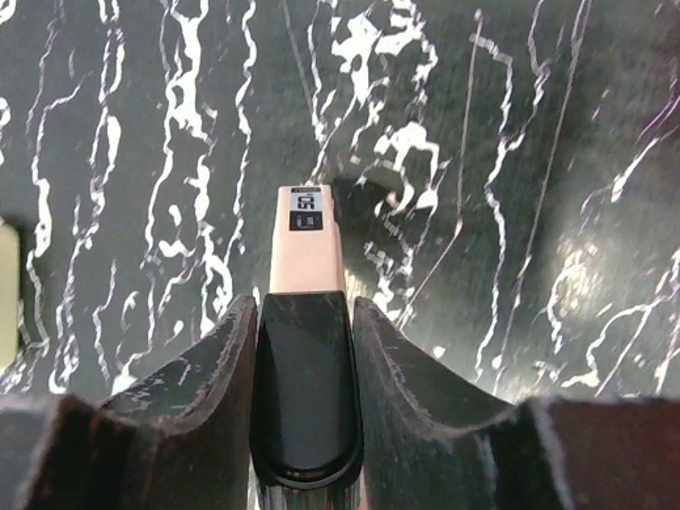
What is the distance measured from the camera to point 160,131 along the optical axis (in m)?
0.292

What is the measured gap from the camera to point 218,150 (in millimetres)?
281

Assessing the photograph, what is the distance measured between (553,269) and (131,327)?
0.810 feet

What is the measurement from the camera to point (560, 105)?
220 millimetres

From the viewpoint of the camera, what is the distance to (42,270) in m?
0.342

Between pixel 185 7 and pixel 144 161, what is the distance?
0.090 m

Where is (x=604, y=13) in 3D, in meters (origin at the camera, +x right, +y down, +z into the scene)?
(0.107, -0.098, 0.210)

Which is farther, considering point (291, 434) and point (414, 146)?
point (414, 146)

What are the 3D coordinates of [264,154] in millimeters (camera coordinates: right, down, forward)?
(-41, -54, 271)

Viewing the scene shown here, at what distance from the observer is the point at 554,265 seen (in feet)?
0.753

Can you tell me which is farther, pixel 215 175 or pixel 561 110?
pixel 215 175

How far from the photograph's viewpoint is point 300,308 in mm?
137

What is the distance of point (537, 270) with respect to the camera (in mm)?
232

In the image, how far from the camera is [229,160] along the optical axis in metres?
0.279

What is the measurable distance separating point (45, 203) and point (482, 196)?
0.280m

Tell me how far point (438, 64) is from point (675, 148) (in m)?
0.103

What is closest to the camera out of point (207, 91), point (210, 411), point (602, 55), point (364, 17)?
point (210, 411)

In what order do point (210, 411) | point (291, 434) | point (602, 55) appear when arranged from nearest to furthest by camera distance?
1. point (210, 411)
2. point (291, 434)
3. point (602, 55)

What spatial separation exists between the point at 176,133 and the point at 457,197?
162 mm

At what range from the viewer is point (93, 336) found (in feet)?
1.092

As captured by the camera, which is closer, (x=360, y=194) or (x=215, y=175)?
(x=360, y=194)

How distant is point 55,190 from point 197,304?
0.129 m

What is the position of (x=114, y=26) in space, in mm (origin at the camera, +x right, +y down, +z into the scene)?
(-134, -135, 294)
